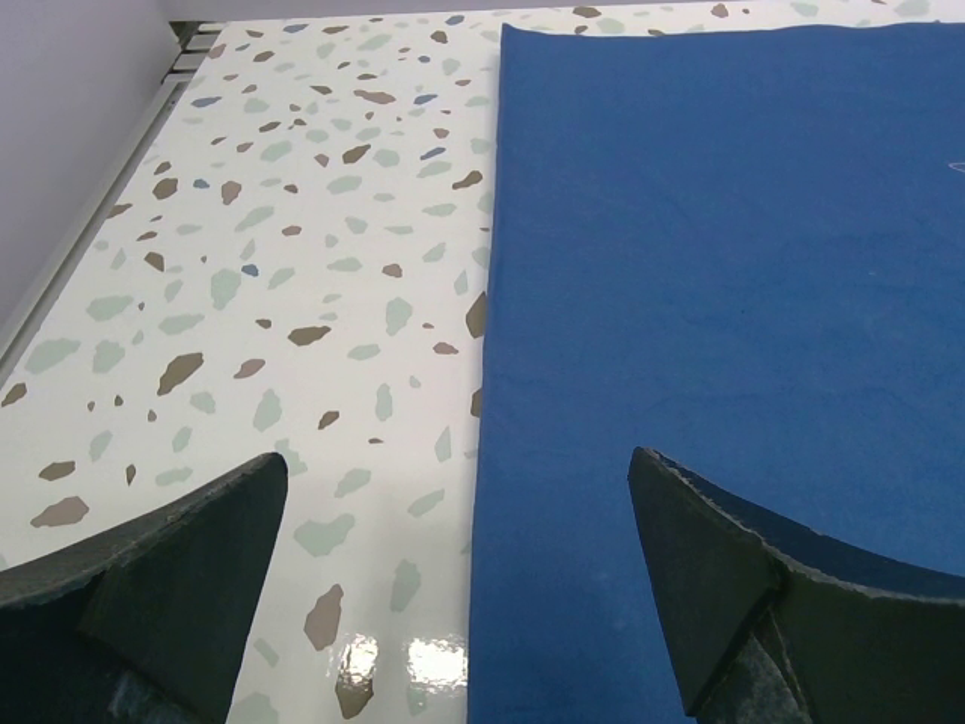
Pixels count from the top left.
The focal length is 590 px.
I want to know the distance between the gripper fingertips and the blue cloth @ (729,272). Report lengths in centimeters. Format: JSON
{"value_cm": 18.1}
